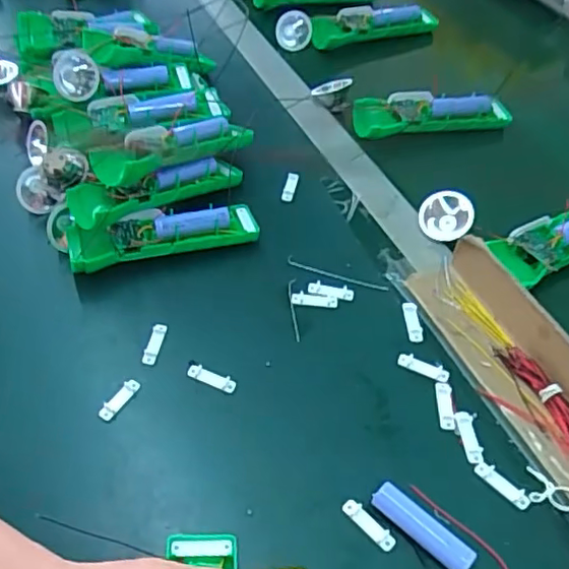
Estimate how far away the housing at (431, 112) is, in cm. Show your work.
Edges: (351, 118), (504, 106)
True size ≈ 16.2 cm
Size in the image = √((504 - 351)² + (118 - 106)²) = 153 px
Focal length ≈ 630 px
Depth = focal length · true size / size in the image = 630 · 16.2 / 153 = 66.7 cm
